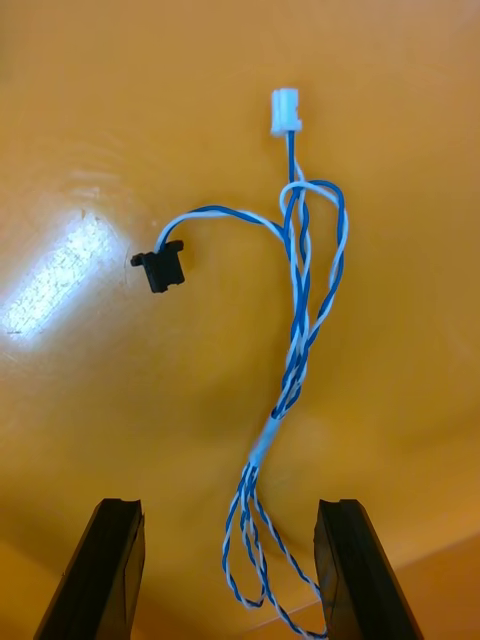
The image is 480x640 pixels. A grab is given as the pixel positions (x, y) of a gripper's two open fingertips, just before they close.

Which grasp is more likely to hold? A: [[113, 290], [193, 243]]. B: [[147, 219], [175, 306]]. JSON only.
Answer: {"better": "B", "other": "slips"}

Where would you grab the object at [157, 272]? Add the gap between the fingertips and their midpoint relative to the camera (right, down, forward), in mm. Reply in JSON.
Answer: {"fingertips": [[133, 203], [192, 318]], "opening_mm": 33, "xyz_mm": [-17, -15, 103]}

